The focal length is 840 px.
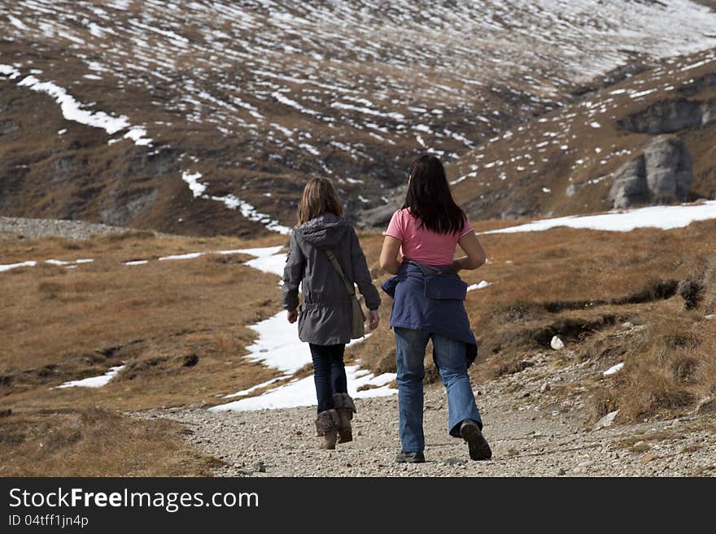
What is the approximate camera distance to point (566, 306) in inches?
788

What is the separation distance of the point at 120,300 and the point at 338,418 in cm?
3431

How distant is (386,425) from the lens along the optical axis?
14180 millimetres

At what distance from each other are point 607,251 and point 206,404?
51.4 feet

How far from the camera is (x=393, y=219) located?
351 inches

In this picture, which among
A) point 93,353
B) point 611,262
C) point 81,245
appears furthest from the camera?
point 81,245

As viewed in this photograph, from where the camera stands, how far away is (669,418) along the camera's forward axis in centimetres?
1020

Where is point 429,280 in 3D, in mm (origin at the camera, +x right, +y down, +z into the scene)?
(746, 136, 8797)

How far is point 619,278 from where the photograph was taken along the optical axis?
2158 centimetres

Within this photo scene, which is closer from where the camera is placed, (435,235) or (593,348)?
(435,235)

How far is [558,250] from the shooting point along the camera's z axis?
3291cm

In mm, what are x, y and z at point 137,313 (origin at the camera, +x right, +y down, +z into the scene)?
(-10348, 2173, 39312)

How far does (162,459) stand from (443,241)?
5187mm

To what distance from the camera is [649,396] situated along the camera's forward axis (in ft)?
35.4

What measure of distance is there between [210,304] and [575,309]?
24.7 metres

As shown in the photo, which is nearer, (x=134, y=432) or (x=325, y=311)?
(x=325, y=311)

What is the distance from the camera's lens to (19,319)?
39438 mm

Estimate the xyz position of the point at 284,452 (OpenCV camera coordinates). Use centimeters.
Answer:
(-105, 264, 1193)

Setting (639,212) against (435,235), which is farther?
(639,212)

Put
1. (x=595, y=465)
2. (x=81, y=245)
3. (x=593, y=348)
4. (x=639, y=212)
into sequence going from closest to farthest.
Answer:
1. (x=595, y=465)
2. (x=593, y=348)
3. (x=639, y=212)
4. (x=81, y=245)

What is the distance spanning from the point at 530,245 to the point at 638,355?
27175mm

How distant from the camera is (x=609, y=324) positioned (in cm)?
1766

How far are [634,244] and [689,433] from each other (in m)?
23.4
